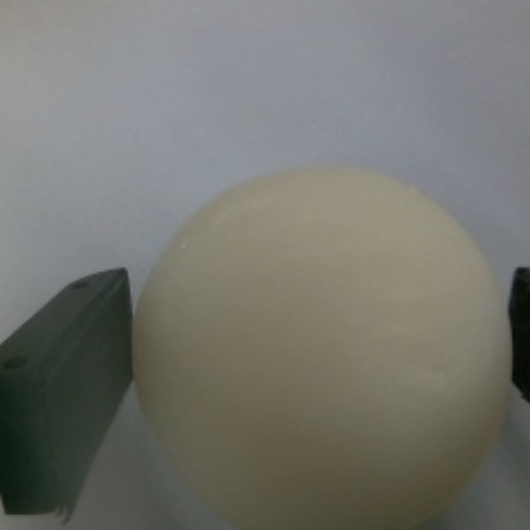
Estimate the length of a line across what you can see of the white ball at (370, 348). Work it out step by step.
Real size ≈ 5.6 cm
Edges: (135, 348), (509, 348)
Apparent size = 509 - 135 = 374 px
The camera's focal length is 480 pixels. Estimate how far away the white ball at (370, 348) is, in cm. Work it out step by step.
Distance = focal length · real size / apparent size = 480 · 5.6 / 374 = 7.2 cm
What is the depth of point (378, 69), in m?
0.120
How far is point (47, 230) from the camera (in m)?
0.119
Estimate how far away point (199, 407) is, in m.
0.072
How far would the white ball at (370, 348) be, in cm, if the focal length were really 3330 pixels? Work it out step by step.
Distance = focal length · real size / apparent size = 3330 · 5.6 / 374 = 49.9 cm
